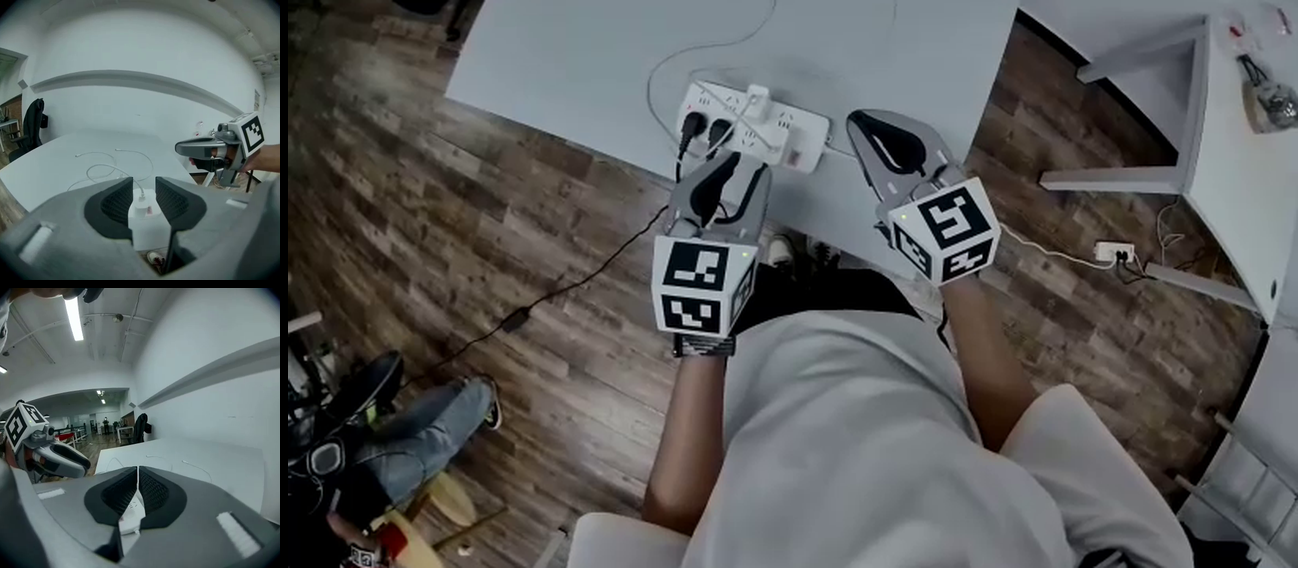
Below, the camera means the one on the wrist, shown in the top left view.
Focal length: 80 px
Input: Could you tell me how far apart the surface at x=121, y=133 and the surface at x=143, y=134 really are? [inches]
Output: Around 10.8 inches.
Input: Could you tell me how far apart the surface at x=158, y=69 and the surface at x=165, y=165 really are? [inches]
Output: Around 38.5 inches.
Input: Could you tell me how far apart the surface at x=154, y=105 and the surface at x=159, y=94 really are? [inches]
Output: Around 6.2 inches.
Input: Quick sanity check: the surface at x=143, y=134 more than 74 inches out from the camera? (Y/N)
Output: N.
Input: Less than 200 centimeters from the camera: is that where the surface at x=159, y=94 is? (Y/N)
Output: Y.
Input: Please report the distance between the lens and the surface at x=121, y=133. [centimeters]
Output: Around 98.8 centimeters.
